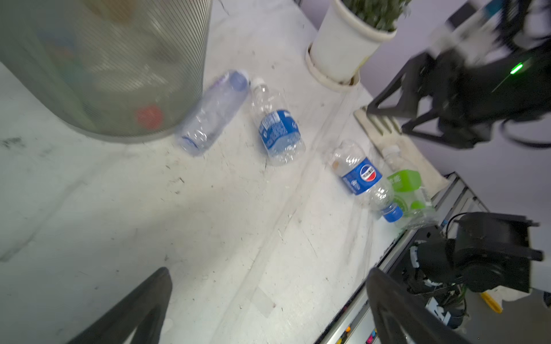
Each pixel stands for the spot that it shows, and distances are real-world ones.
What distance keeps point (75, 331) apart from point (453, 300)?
1.769ft

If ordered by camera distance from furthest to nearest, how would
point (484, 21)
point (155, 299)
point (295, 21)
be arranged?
1. point (295, 21)
2. point (484, 21)
3. point (155, 299)

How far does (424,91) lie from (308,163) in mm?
202

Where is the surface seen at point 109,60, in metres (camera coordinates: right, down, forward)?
(-0.143, -0.091, 0.172)

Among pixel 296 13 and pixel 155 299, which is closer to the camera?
pixel 155 299

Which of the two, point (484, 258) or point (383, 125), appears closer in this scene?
point (484, 258)

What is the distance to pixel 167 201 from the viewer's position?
266 millimetres

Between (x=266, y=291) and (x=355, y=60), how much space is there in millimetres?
479

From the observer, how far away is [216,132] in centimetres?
29.1

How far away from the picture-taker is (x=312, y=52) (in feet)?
1.628

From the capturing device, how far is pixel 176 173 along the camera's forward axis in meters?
0.286

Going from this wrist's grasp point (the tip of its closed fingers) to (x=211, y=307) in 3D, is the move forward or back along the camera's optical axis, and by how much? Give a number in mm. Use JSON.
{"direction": "forward", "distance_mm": 138}

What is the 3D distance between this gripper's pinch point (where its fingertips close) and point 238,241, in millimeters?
190

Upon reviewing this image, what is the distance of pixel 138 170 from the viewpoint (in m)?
0.271

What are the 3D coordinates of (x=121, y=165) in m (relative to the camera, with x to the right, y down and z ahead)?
(-0.204, -0.005, 0.266)

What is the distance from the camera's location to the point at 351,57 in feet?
1.452

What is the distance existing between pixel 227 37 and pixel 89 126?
346 millimetres

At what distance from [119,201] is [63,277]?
8.4cm

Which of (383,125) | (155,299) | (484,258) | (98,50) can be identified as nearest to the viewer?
(155,299)

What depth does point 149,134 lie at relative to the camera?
27.8 cm

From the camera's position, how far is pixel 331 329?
267 millimetres

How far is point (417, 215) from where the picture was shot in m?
0.343

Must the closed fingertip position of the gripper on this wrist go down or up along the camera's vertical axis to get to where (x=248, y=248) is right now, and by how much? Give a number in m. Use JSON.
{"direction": "down", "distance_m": 0.054}

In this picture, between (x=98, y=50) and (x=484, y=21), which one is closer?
(x=98, y=50)

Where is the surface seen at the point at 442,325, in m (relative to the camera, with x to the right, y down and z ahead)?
(0.055, 0.047, 0.062)

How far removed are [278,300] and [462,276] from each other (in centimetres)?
25.8

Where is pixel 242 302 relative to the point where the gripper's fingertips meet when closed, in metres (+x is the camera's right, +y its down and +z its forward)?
(-0.034, 0.107, 0.151)
